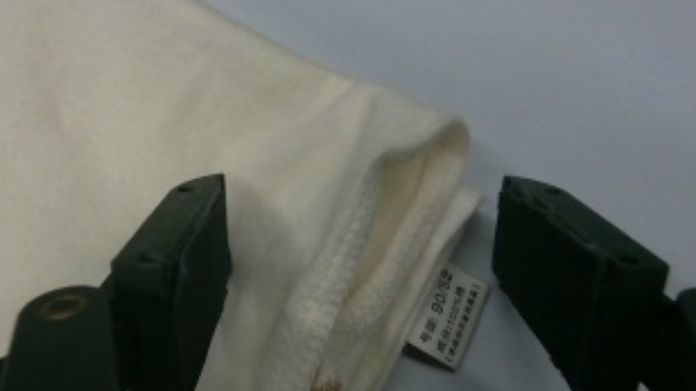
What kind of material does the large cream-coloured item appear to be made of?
It seems to be made of soft fabric with a fleecy texture on one side.

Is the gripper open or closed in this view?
The gripper is open, with a wide gap between its two jaws.

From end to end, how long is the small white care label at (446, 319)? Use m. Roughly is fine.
About 0.02 metres.

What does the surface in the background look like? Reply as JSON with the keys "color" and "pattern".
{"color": "pale blue-grey", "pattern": "plain"}

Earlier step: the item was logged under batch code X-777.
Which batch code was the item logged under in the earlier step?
X-777

